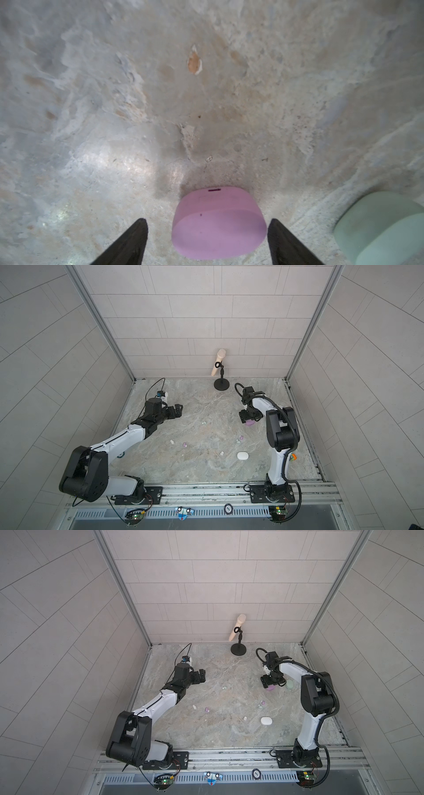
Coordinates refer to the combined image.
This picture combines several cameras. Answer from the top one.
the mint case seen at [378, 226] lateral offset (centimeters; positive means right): 11.9
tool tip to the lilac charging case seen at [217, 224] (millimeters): 13
